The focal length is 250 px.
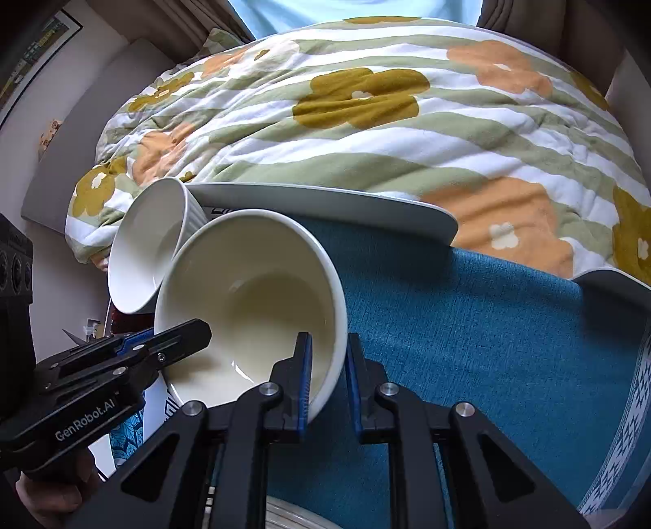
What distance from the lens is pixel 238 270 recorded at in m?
0.148

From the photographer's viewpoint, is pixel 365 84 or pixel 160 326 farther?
pixel 365 84

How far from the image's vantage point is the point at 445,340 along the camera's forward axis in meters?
0.139

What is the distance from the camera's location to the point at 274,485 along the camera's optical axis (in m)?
0.136

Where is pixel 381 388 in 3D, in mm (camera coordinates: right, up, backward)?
(17, -37, -75)

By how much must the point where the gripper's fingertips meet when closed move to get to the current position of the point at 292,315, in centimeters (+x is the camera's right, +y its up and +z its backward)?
(-2.2, 1.3, -2.0)

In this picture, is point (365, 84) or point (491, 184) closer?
point (491, 184)

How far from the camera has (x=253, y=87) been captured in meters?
0.571

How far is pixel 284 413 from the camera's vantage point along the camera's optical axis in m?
0.068

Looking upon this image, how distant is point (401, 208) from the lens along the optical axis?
13.7 cm

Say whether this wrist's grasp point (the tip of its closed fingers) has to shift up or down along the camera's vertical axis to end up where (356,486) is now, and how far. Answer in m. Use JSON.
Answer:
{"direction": "down", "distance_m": 0.108}

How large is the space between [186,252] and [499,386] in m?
0.208

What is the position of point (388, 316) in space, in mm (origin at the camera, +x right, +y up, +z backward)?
(38, -25, -152)

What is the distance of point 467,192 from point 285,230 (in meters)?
0.349

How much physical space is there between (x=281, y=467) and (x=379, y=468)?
70 mm

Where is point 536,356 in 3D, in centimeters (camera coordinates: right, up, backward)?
(13.9, -5.3, -11.7)

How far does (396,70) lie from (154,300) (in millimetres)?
649

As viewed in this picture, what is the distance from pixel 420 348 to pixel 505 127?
0.481m

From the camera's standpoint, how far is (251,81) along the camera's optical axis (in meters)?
0.580

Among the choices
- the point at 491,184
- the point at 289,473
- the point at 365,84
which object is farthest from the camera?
the point at 365,84

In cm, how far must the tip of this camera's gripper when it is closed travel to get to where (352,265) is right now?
5.9

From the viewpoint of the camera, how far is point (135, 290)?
7.06 inches

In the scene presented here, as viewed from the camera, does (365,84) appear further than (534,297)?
Yes

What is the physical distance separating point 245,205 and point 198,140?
1.914 feet

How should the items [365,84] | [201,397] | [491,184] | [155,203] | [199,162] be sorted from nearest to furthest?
1. [201,397]
2. [155,203]
3. [491,184]
4. [365,84]
5. [199,162]

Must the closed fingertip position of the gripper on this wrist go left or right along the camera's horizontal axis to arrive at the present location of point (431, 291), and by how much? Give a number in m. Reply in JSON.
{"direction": "right", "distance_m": 0.064}

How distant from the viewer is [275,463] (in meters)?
0.143
